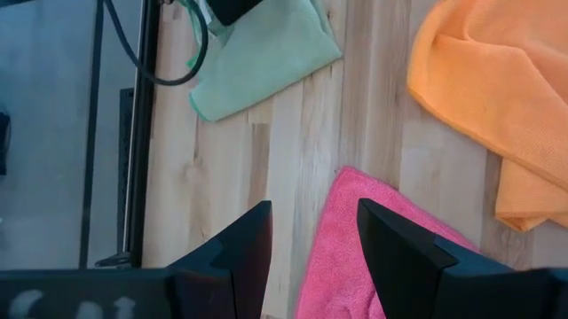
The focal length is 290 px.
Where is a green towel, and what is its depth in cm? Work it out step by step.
Position in the image: (277, 44)
Opposite edges: (199, 72), (324, 14)
Apparent size = √((324 - 199)² + (72 - 14)²) = 138 px
Real size ≈ 20.9 cm
Distance = focal length · real size / apparent size = 290 · 20.9 / 138 = 43.9 cm
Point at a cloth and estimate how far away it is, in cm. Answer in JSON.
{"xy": [338, 293], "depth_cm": 35.6}
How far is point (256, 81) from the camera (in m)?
0.42
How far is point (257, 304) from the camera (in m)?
0.08
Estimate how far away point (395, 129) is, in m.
0.35
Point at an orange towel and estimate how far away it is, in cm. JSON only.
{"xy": [488, 70], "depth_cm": 30.1}
